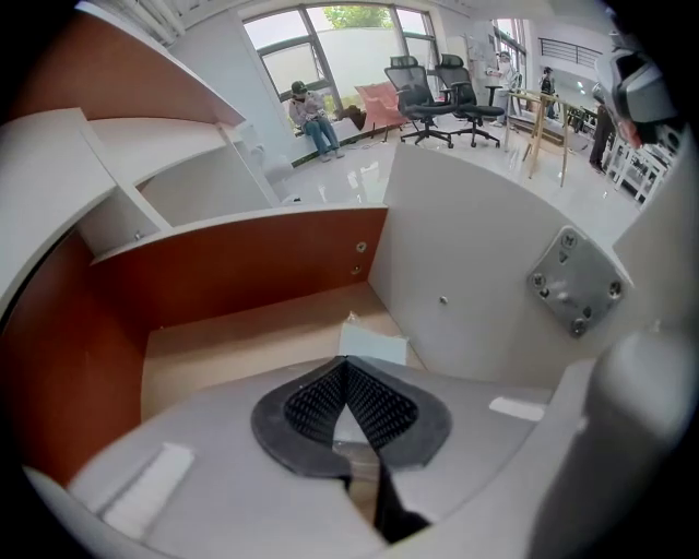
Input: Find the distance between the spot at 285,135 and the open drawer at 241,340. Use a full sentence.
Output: The vector from the spot at 285,135 to the open drawer at 241,340 has a length of 2869 mm.
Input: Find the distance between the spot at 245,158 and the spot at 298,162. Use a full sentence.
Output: The vector from the spot at 245,158 to the spot at 298,162 has a length of 2051 mm.
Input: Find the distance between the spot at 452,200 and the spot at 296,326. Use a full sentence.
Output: The vector from the spot at 452,200 to the spot at 296,326 has a length of 170 mm.
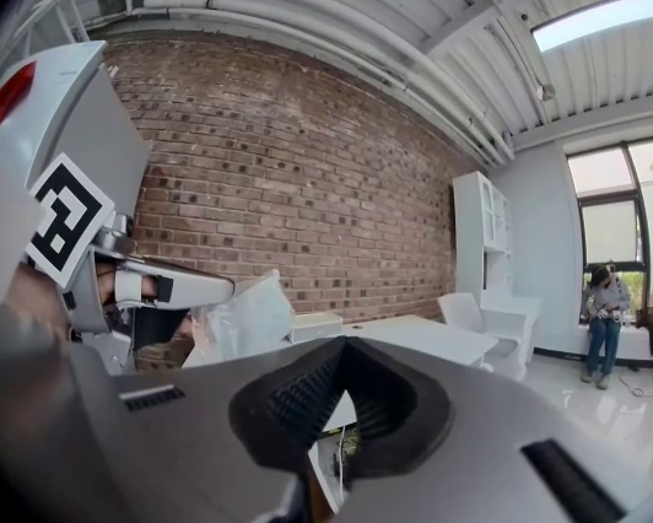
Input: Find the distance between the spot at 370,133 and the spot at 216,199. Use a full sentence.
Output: The vector from the spot at 370,133 to the spot at 216,199 has a length of 1044 mm.
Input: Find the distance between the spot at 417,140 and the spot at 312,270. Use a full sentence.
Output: The vector from the spot at 417,140 to the spot at 312,270 has a length of 1415 mm.
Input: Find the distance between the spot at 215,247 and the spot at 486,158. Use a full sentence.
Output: The vector from the spot at 215,247 to the spot at 486,158 has a length of 3003 mm.
